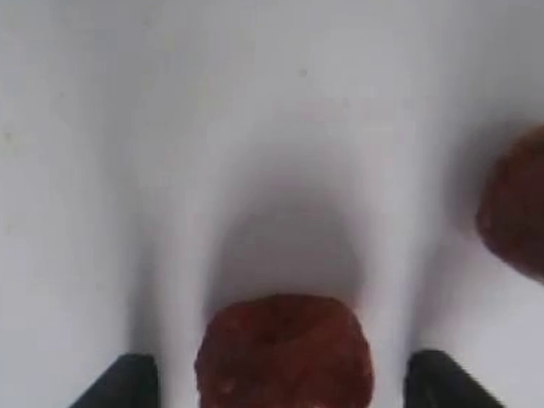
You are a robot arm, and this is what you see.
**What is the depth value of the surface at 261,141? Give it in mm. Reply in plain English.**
Around 119 mm.

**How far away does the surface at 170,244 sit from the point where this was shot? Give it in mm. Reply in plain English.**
Roughly 122 mm.

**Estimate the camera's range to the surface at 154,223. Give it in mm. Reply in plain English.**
Roughly 121 mm from the viewpoint.

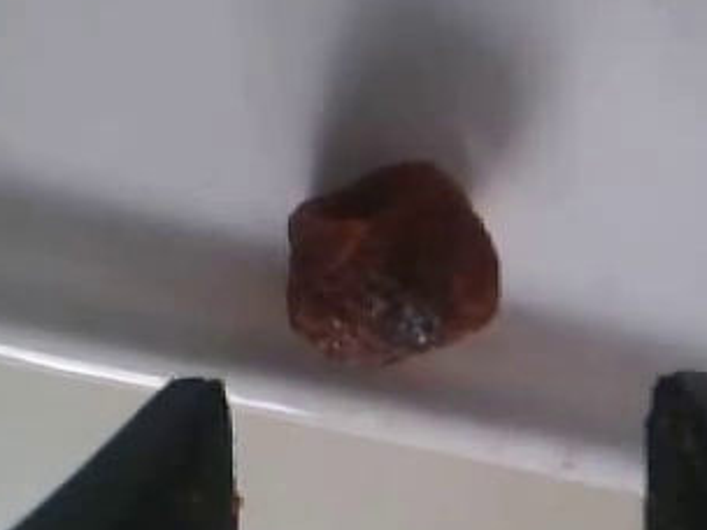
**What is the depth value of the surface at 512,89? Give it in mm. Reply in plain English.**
Around 142 mm.

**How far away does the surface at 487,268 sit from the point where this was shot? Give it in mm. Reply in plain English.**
Roughly 137 mm.

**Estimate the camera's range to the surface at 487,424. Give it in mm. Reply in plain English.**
Roughly 158 mm from the viewpoint.

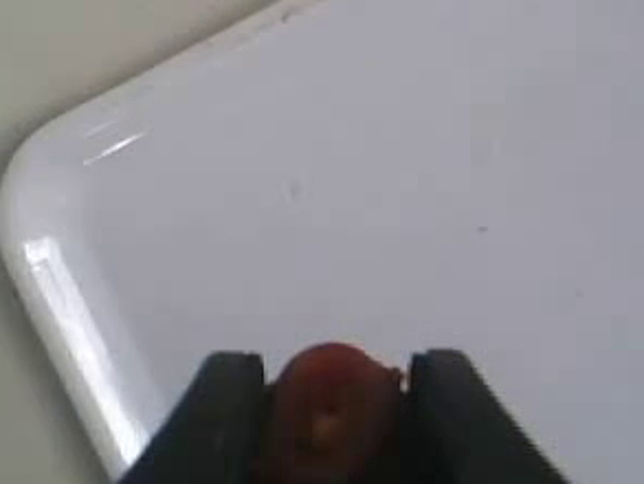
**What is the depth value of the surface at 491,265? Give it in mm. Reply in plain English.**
Around 248 mm.

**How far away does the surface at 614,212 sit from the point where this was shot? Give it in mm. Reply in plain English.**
Roughly 236 mm.

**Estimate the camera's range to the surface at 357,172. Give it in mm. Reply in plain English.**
Roughly 252 mm from the viewpoint.

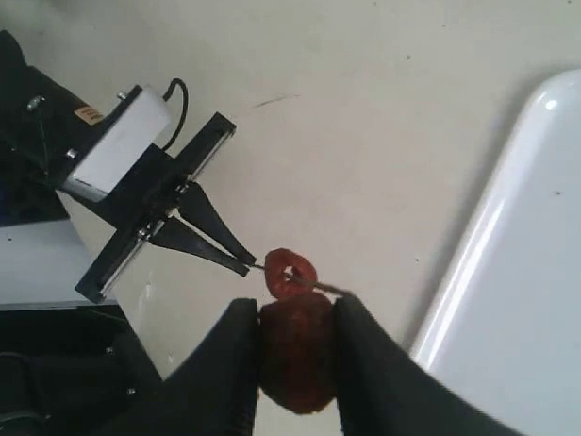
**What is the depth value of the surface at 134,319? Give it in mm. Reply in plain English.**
Around 604 mm.

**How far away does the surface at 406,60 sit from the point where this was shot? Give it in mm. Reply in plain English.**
Roughly 386 mm.

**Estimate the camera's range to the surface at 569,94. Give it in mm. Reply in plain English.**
Roughly 295 mm from the viewpoint.

